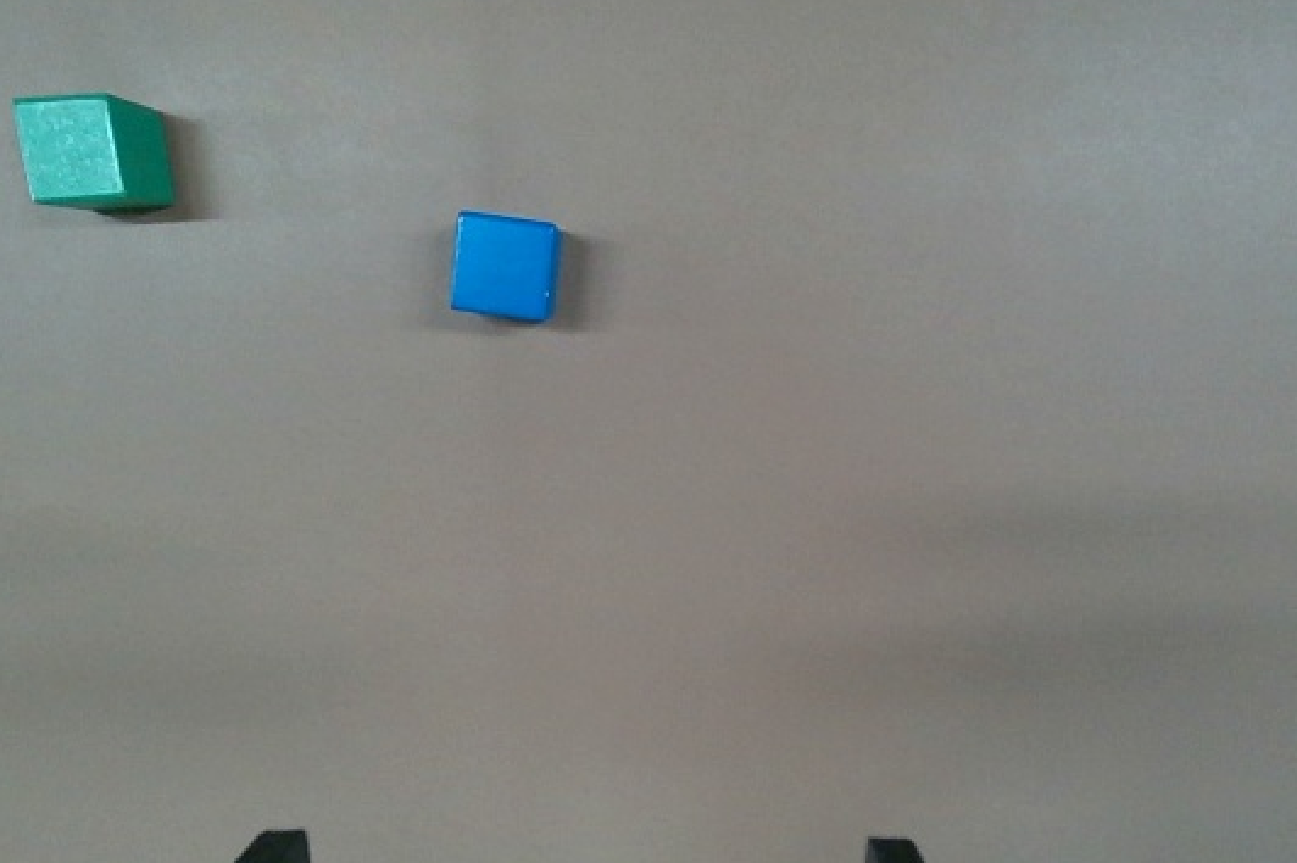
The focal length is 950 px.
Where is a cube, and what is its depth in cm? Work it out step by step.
Position in the image: (93, 149)
Edges: (91, 93), (97, 207)
Apparent size = sqrt((97 - 91)^2 + (207 - 93)^2) = 114 px
Physical size ≈ 5.4 cm
Depth = focal length * physical size / apparent size = 950 * 5.4 / 114 = 45.0 cm
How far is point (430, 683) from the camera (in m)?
0.59
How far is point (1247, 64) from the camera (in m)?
0.50
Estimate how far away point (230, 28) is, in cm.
50.1
